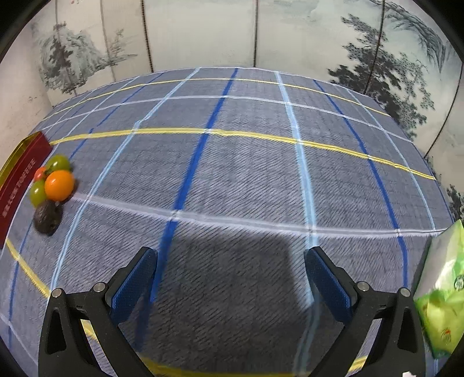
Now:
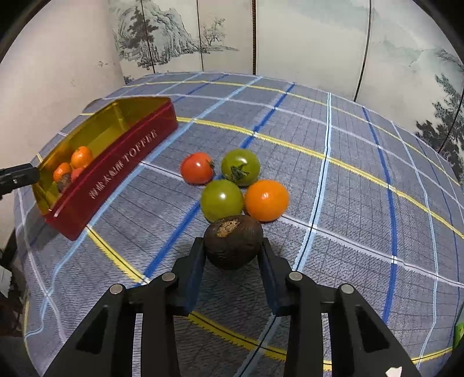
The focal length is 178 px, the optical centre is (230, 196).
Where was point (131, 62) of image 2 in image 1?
[56, 90]
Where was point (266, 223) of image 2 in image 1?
[64, 203]
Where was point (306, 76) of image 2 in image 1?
[200, 60]
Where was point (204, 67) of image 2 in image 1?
[115, 79]
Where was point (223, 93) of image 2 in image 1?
[94, 106]
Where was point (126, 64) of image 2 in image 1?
[52, 93]
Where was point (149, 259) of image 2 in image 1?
[22, 244]
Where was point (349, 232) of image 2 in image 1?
[119, 194]
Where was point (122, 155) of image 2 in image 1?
[16, 183]
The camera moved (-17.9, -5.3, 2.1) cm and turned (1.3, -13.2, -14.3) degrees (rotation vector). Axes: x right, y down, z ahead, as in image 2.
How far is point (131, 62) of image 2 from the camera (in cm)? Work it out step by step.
Match in image 1: (56, 90)
Lens distortion: too large to triangulate
Depth ≈ 108.3 cm
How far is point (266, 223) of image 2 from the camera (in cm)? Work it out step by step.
Match in image 1: (64, 203)
Lens distortion: too large to triangulate
Depth ≈ 15.2 cm
